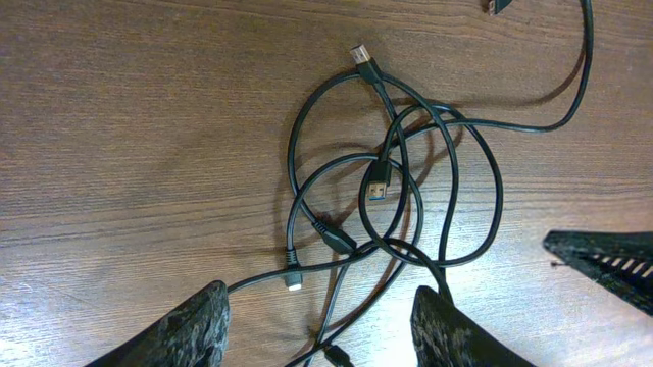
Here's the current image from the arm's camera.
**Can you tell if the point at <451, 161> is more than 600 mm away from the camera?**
no

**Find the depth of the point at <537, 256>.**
roughly 387 mm

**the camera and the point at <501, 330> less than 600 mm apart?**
yes

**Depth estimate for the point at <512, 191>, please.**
roughly 353 mm

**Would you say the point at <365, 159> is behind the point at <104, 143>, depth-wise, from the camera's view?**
yes

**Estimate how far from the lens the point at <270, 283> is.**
roughly 293 mm

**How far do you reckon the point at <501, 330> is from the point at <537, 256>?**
roughly 101 mm

